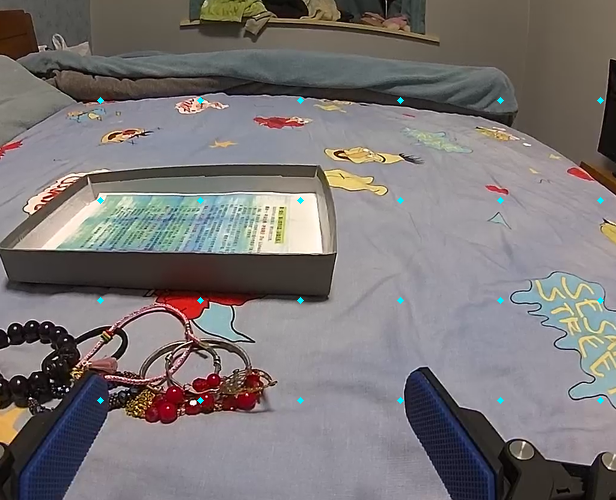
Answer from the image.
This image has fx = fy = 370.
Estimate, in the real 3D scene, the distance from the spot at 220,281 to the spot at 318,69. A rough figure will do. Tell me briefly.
I get 42 inches.
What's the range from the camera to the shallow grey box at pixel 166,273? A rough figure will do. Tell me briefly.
About 10 inches from the camera.
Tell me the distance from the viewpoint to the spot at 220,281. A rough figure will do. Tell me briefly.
Its depth is about 10 inches.
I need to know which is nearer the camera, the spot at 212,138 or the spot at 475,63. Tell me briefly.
The spot at 212,138 is nearer.
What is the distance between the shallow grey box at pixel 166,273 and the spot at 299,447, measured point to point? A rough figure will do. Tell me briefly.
Around 6 inches.
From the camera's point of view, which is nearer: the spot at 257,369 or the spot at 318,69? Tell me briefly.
The nearer one is the spot at 257,369.
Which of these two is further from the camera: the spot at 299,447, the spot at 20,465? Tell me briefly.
It would be the spot at 299,447.
